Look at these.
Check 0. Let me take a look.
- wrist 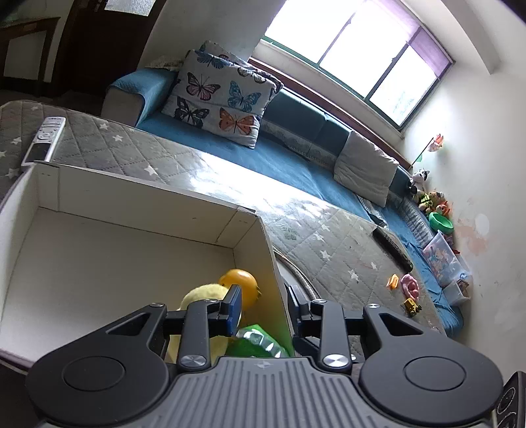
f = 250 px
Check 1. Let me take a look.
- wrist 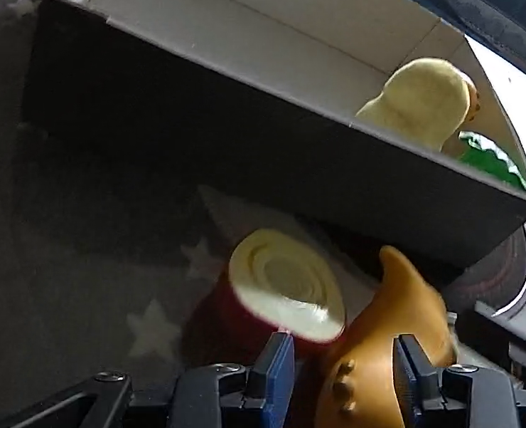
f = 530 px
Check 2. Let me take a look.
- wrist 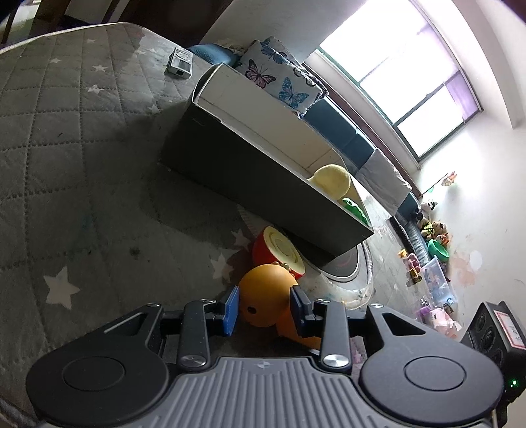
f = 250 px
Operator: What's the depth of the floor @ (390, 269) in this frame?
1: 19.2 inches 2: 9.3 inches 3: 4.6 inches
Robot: 1
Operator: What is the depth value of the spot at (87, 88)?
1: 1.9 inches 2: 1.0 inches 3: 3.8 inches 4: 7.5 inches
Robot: 4
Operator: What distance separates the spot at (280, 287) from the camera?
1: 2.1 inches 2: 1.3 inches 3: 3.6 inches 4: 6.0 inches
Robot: 4
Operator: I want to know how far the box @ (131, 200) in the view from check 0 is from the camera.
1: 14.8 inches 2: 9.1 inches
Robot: 2
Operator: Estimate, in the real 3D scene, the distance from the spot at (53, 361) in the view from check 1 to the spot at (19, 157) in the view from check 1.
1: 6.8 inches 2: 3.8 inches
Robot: 2
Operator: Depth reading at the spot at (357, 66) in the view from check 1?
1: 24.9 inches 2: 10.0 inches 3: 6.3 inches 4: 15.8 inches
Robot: 4
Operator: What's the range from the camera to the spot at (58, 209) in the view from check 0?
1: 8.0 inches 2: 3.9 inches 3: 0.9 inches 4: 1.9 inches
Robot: 1
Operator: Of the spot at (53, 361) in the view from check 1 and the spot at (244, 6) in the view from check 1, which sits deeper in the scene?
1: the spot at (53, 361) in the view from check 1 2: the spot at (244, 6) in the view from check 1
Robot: 2
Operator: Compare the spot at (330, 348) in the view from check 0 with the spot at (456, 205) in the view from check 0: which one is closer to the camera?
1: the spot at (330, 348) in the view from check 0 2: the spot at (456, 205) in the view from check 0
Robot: 1
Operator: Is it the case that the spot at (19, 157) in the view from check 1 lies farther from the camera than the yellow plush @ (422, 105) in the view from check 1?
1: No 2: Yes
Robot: 1
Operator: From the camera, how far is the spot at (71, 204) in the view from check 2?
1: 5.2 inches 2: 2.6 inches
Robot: 1
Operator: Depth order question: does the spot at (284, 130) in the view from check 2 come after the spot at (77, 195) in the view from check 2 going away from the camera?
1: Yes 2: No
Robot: 1
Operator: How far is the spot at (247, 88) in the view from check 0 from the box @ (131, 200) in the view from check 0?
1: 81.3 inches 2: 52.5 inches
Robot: 2
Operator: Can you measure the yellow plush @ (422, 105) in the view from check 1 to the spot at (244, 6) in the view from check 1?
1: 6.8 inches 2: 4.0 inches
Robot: 1
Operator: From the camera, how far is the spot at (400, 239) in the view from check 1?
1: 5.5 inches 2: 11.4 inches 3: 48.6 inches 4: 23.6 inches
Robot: 2
